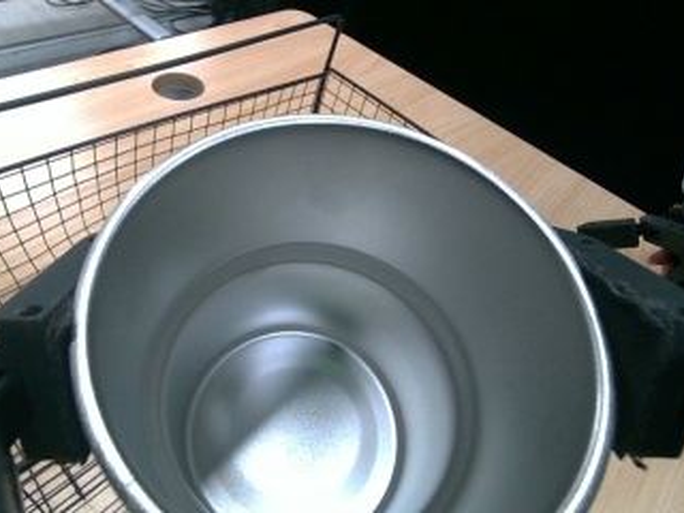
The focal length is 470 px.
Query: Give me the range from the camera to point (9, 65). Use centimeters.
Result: Roughly 147 cm.
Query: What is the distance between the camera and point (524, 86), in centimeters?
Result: That's 96 cm.
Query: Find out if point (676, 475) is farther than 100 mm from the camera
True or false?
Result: true
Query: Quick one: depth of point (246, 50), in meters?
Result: 0.51 m, roughly.
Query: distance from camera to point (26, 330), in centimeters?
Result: Looks like 6 cm.
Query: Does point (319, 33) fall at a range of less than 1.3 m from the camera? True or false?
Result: true
